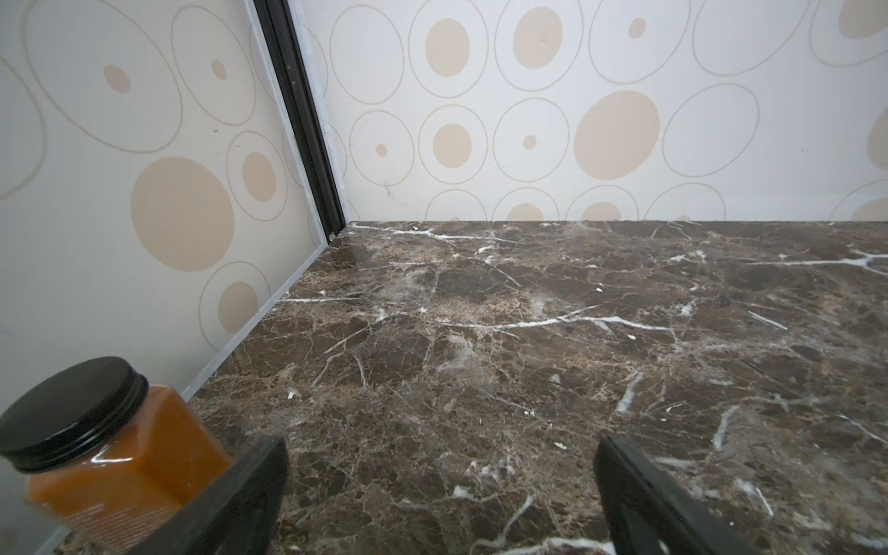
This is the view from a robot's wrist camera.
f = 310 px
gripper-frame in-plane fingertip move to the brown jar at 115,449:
13.5 centimeters to the left, 3.0 centimeters down
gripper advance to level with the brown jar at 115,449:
2.3 centimeters
